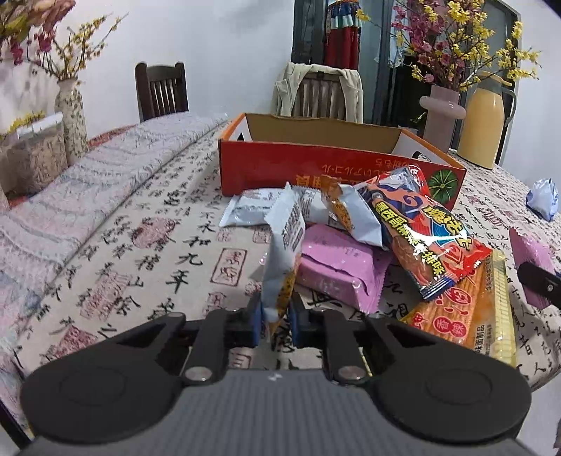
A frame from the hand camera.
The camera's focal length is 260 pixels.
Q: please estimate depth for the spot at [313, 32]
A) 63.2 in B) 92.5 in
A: A
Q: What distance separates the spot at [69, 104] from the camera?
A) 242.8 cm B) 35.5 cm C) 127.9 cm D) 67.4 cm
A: B
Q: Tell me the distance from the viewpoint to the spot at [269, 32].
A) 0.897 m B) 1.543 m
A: B
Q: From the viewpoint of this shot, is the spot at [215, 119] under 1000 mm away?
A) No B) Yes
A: B
